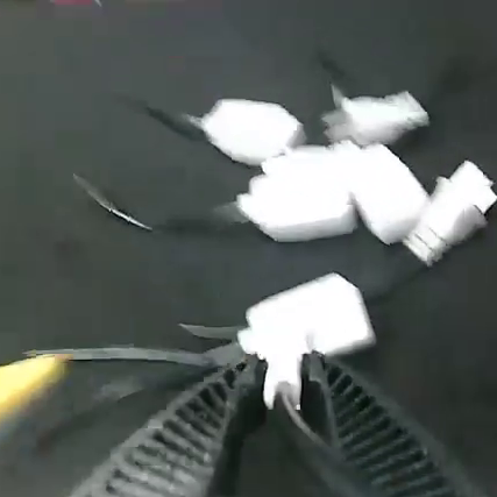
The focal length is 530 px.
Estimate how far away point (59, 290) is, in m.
0.317
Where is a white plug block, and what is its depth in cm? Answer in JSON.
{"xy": [391, 200], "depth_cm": 26.5}
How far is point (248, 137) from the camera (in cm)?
31.6
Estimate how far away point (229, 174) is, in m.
0.324
